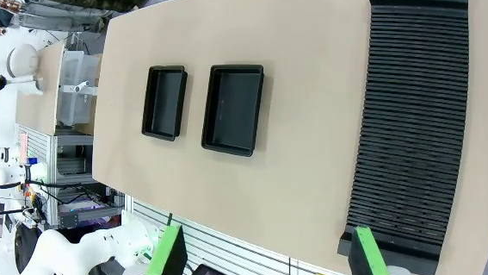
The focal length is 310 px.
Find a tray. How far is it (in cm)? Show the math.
Location: (235, 84)
Edges: (226, 152), (238, 65)
Span in pixels = √((238 − 226)² + (152 − 65)²) = 88 px
Actual span ≈ 19.0 cm
Depth = focal length × actual span / span in pixels = 310 × 19.0 / 88 = 66.9 cm
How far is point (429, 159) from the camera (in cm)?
45.4
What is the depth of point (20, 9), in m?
1.715
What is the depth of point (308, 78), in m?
0.587
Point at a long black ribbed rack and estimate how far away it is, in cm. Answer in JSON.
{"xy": [411, 135], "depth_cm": 47.0}
